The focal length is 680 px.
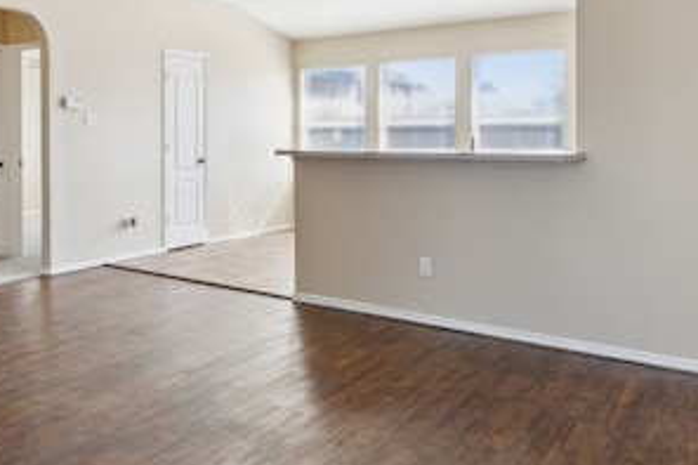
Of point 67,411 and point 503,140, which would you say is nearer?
point 67,411

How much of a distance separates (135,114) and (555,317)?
413 centimetres

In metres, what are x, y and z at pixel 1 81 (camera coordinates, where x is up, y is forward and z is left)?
(1.52, 6.25, 3.54)

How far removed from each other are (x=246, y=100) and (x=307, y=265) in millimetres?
3772

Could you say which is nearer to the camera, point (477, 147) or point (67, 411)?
point (67, 411)

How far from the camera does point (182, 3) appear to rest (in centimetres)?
690

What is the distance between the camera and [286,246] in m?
7.62

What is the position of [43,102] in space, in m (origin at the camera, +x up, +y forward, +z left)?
(1.12, 5.47, 2.67)

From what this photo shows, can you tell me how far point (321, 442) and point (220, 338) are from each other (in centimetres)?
142

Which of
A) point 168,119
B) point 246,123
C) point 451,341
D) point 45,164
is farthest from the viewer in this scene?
point 246,123

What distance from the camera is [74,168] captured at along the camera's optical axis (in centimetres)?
579

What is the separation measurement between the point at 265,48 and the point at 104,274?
4041 mm

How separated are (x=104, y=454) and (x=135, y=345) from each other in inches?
52.8

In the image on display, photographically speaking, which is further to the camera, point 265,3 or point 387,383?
point 265,3

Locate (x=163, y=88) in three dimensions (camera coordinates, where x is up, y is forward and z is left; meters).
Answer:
(1.48, 6.69, 1.91)

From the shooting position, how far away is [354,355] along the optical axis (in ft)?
13.2

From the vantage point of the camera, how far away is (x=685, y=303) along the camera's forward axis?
13.5 feet

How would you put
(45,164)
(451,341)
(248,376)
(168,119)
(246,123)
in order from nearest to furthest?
(248,376)
(451,341)
(45,164)
(168,119)
(246,123)

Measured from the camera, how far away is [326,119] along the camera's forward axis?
9.28 m

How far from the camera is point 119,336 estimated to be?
408 centimetres

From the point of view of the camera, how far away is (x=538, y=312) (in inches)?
173

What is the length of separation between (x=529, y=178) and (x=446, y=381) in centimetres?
135

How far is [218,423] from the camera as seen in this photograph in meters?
3.00
